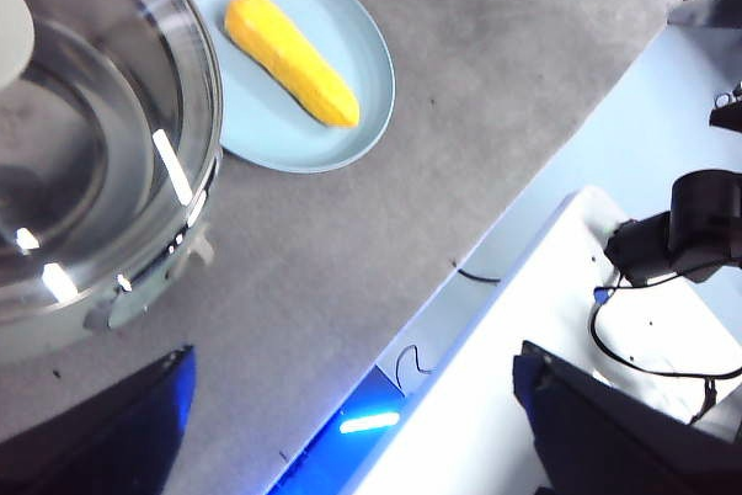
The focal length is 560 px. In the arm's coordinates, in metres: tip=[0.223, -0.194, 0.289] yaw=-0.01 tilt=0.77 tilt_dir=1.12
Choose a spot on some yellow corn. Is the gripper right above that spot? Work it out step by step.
Yellow corn: at (291, 58)
Where the gripper would land: (202, 412)
Offset right in the image ≈ 0.040 m
Offset up in the image ≈ 0.265 m
Image right, in the arm's axes = (cos(yaw), sin(yaw)) = (cos(-0.01), sin(-0.01)) = (1.000, -0.010)
Image up, in the arm's axes = (-sin(yaw), cos(yaw)) = (0.010, 1.000)
Move = offset right × image right + offset up × image up = 0.040 × (1.000, -0.010) + 0.265 × (0.010, 1.000) = (0.043, 0.265) m
New position = tip + move = (0.223, -0.194) + (0.043, 0.265) = (0.266, 0.071) m
Length of the move = √(0.043² + 0.265²) = 0.268 m
Lined up (within 0.02 m)? 0.268 ≥ 0.02, so no
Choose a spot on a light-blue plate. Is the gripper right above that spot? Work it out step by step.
Light-blue plate: at (361, 113)
Where the gripper would land: (202, 412)
Offset right in the image ≈ 0.112 m
Offset up in the image ≈ 0.248 m
Image right, in the arm's axes = (cos(yaw), sin(yaw)) = (cos(-0.01), sin(-0.01)) = (1.000, -0.010)
Image up, in the arm's axes = (-sin(yaw), cos(yaw)) = (0.010, 1.000)
Move = offset right × image right + offset up × image up = 0.112 × (1.000, -0.010) + 0.248 × (0.010, 1.000) = (0.114, 0.247) m
New position = tip + move = (0.223, -0.194) + (0.114, 0.247) = (0.337, 0.053) m
Length of the move = √(0.114² + 0.247²) = 0.272 m
Lined up (within 0.02 m)? 0.272 ≥ 0.02, so no
